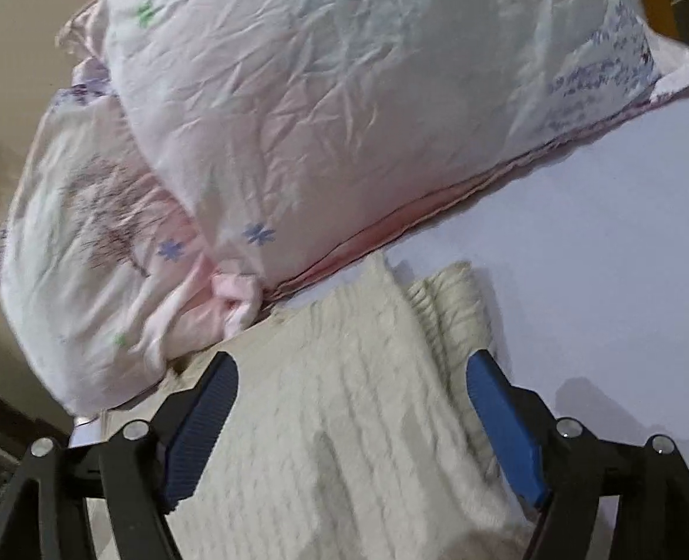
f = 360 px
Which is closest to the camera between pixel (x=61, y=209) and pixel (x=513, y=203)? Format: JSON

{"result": "pixel (x=513, y=203)"}

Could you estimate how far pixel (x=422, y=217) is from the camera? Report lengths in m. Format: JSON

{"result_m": 0.257}

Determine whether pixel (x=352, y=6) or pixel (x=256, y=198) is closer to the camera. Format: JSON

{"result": "pixel (x=352, y=6)"}

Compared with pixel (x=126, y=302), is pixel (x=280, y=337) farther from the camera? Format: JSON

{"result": false}

